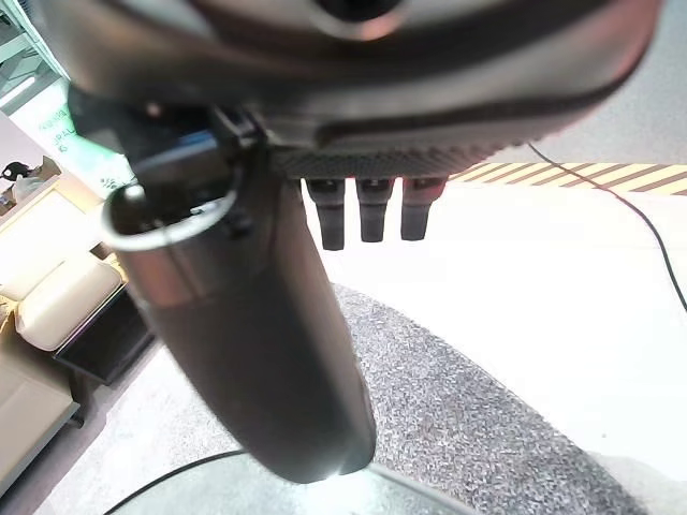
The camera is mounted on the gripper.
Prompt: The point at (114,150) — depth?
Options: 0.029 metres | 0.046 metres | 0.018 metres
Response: 0.046 metres

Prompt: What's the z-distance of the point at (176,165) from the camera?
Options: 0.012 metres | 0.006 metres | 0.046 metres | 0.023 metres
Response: 0.046 metres

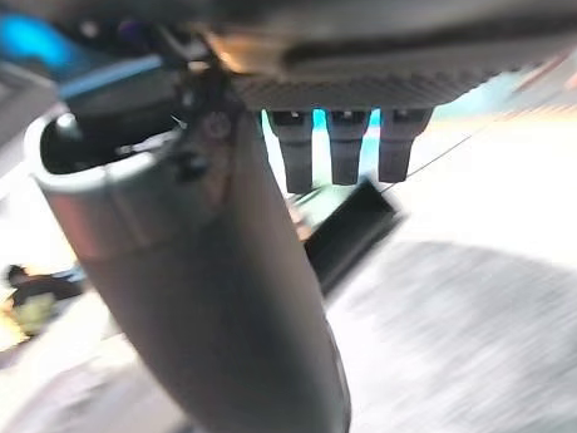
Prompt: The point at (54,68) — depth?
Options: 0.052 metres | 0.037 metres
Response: 0.052 metres

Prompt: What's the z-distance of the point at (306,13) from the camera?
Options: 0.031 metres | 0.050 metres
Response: 0.050 metres

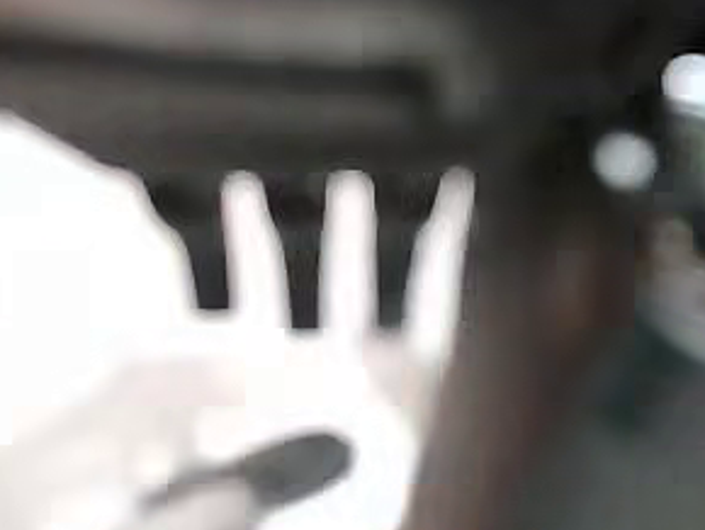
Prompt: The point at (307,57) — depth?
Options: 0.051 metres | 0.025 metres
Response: 0.051 metres

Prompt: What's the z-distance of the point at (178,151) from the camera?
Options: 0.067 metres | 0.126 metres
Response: 0.067 metres

